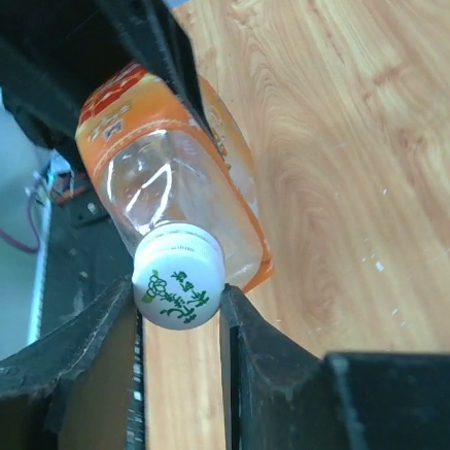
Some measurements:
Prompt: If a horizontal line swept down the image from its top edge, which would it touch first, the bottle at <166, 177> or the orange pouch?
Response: the orange pouch

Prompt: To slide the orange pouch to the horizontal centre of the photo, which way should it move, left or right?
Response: right

